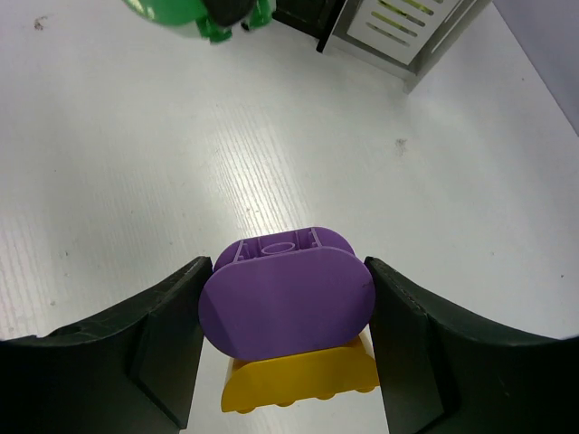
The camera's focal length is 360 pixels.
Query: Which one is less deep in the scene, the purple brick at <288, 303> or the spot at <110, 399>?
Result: the spot at <110, 399>
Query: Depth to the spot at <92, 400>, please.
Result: 6.2 centimeters
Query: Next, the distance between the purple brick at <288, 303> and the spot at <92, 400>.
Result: 7.2 centimeters
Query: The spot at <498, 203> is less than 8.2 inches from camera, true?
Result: no
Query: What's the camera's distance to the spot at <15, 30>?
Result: 30.6 centimeters
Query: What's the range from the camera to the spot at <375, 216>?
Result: 33.1 centimeters
